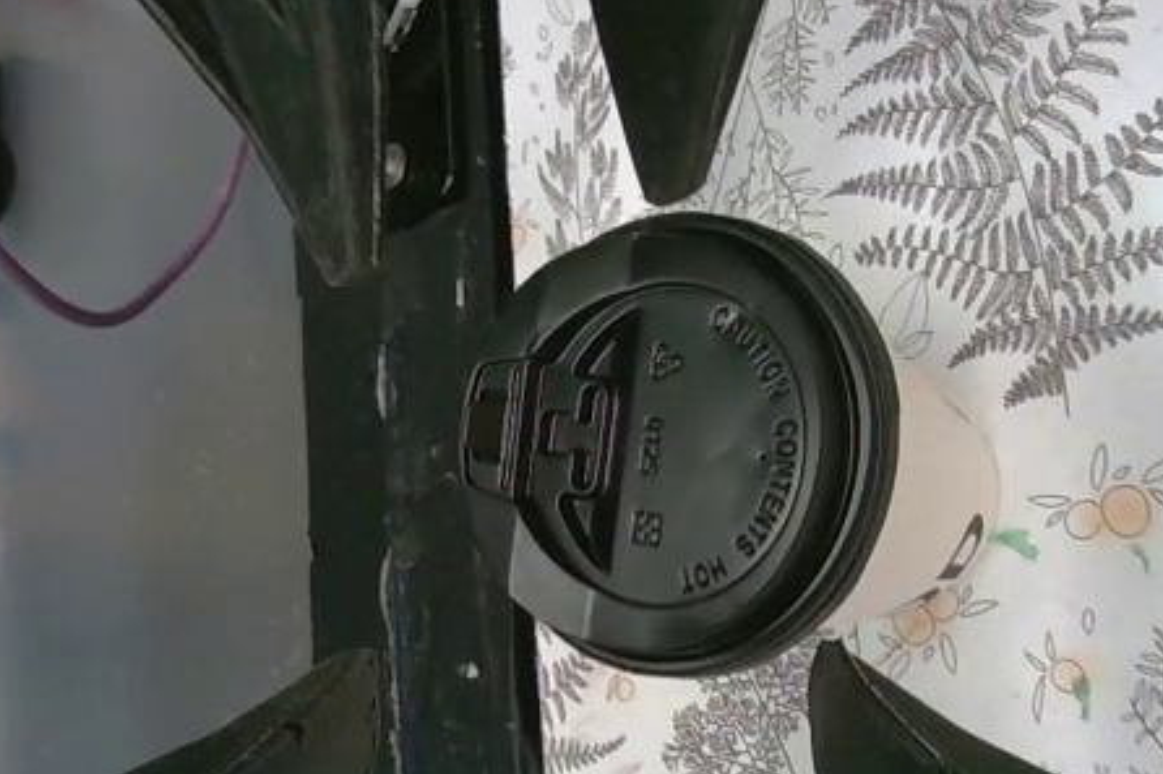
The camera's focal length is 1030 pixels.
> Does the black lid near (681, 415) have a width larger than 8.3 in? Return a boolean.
false
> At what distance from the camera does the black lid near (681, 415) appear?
I'd estimate 0.186 m.
